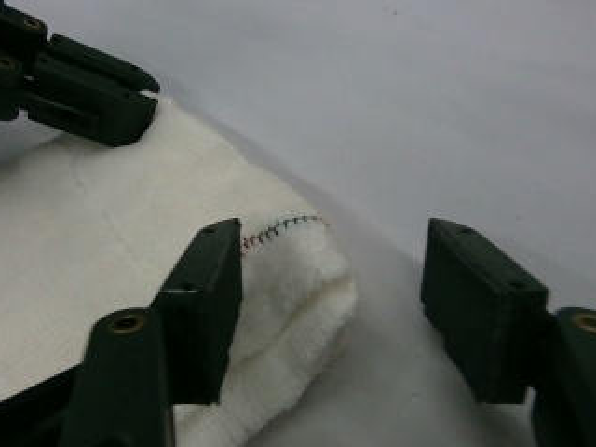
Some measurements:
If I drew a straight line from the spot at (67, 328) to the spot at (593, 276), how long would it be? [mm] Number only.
142
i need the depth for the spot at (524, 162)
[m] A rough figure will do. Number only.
0.13
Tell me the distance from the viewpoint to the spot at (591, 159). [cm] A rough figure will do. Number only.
13
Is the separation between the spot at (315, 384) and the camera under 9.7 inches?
yep
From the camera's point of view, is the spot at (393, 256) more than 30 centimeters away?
nope
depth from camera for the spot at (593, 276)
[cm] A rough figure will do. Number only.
11
